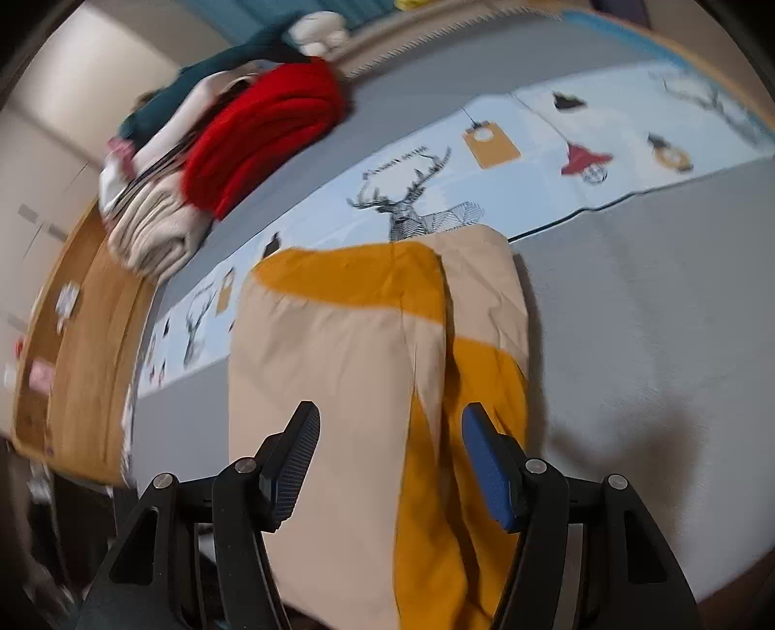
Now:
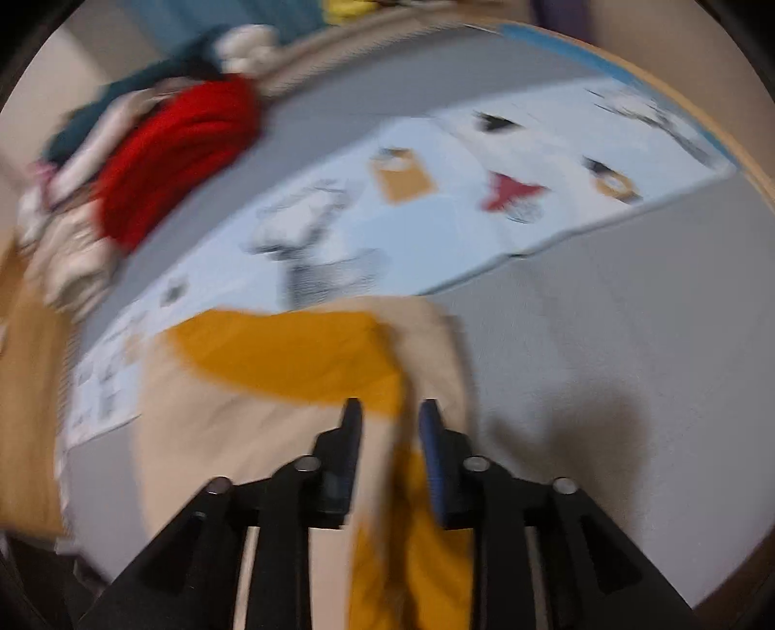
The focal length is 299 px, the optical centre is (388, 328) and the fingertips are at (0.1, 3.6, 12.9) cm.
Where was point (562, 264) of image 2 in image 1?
[626, 217]
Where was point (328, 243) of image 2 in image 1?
[428, 198]
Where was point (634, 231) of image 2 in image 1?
[690, 194]
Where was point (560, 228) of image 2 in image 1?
[628, 190]
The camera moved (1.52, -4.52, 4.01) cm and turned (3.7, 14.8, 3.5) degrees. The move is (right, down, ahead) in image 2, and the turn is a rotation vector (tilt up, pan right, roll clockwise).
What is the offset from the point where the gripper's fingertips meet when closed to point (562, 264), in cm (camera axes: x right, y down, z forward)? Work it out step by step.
Same point in image 1: (626, 217)
Lens distortion: too large to triangulate
Depth ≈ 20.7 cm
Right of the camera ≈ 13.9 cm
Down from the camera ≈ -5.1 cm
From the fingertips = (right, down, depth) − fingertips = (13.9, -5.1, 20.7) − (0.1, 3.6, 12.9) = (13.8, -8.7, 7.8) cm
Would the fingertips close on that exact spot? no
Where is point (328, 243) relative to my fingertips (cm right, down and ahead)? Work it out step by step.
Same point in image 1: (428, 198)
Lens distortion: too large to triangulate
Depth ≈ 30.7 cm
Right of the camera ≈ -6.5 cm
Down from the camera ≈ -9.1 cm
From the fingertips = (right, down, depth) − fingertips = (-6.5, -9.1, 30.7) − (0.1, 3.6, 12.9) = (-6.6, -12.7, 17.8) cm
Would the fingertips close on that exact spot? no
